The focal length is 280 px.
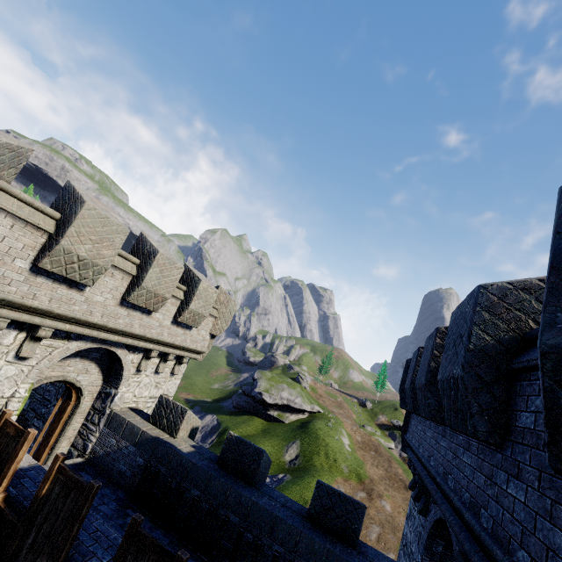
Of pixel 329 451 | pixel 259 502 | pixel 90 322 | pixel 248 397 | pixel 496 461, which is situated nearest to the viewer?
pixel 496 461

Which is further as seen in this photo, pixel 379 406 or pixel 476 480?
pixel 379 406

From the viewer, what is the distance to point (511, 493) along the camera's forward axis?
8.44 ft

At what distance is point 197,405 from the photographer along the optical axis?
54.5 metres

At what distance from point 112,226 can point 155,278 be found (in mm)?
2168

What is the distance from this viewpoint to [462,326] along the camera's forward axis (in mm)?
3771

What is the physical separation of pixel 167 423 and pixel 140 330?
3312 mm

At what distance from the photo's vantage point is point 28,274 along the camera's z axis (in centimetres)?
637

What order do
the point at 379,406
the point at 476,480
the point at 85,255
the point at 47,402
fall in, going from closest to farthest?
1. the point at 476,480
2. the point at 85,255
3. the point at 47,402
4. the point at 379,406

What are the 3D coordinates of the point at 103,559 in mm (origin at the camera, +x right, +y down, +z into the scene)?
(-3115, 4883, 4922)

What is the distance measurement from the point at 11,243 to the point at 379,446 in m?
53.2

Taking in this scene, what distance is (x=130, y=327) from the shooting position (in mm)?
9188

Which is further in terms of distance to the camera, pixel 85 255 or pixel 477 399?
pixel 85 255

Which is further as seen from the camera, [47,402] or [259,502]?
[47,402]

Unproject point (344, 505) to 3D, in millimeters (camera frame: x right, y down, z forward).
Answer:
(1668, 5879, 7363)

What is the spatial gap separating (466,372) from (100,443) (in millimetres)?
11086

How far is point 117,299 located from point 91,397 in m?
4.15

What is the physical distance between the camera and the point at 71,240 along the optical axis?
6.51m

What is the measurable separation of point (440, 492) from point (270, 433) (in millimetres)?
42680

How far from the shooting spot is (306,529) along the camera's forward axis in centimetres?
706

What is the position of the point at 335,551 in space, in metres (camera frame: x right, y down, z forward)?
(1.27, 6.34, 6.60)

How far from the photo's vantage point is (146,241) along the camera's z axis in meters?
9.23

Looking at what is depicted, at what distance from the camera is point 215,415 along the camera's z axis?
160ft
